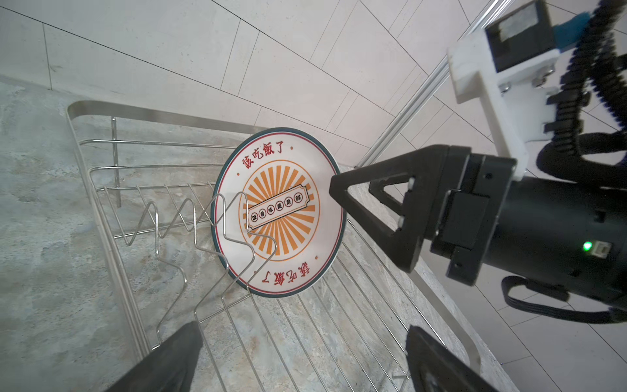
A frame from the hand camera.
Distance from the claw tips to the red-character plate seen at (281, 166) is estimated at 19.7 cm.
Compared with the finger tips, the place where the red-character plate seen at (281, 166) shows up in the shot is higher.
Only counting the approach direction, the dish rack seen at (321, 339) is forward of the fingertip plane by 12.9 cm.
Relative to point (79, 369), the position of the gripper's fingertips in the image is higher.
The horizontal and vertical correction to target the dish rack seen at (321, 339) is 2.7 cm to the right and 19.2 cm down.
